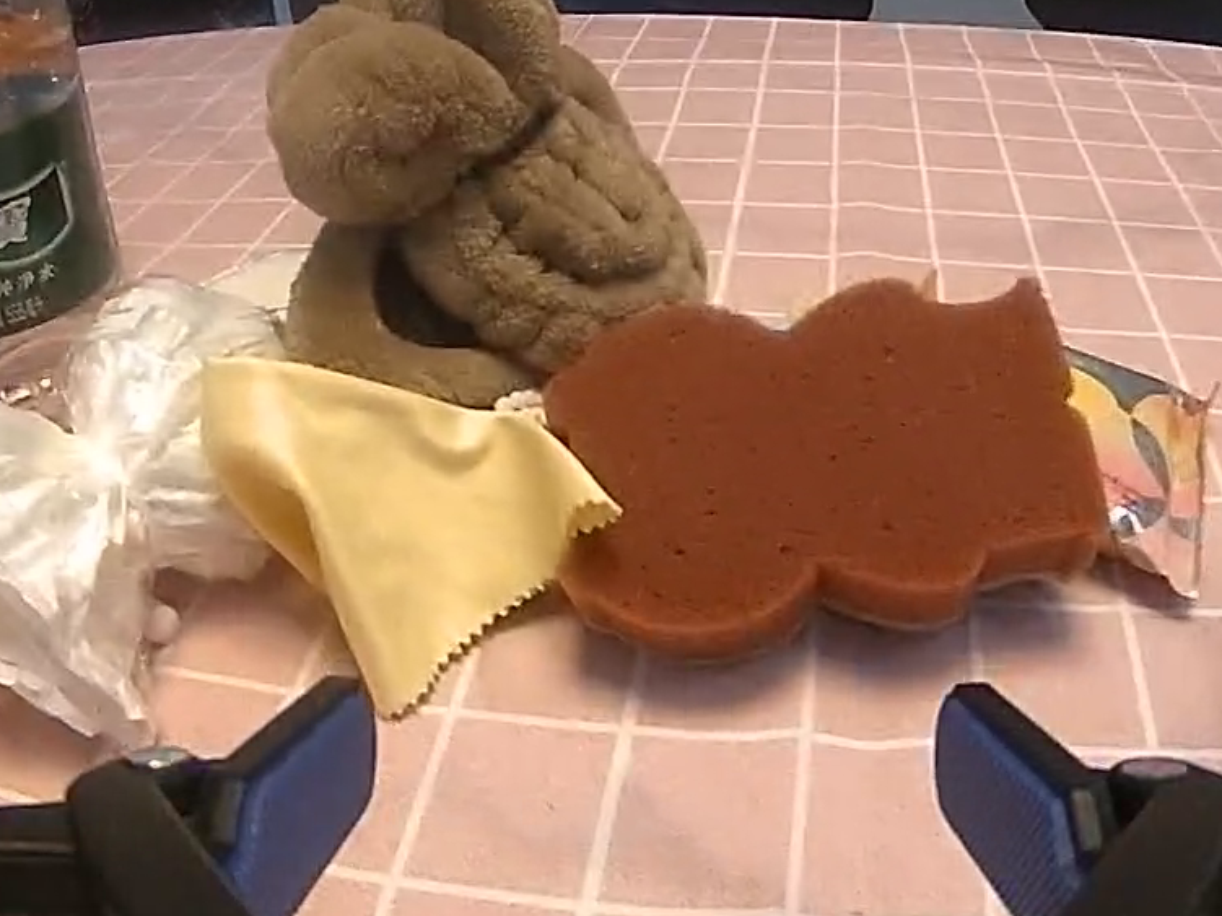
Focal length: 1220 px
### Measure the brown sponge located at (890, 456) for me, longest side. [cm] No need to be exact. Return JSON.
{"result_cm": 10}

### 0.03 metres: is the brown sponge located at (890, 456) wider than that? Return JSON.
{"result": true}

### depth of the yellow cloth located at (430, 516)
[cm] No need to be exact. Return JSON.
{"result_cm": 27}

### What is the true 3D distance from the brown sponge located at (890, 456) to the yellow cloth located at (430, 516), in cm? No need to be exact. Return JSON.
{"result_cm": 10}

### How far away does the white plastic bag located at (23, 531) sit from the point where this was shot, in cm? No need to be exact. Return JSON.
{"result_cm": 23}

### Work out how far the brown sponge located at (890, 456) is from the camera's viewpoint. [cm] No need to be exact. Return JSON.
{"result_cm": 26}

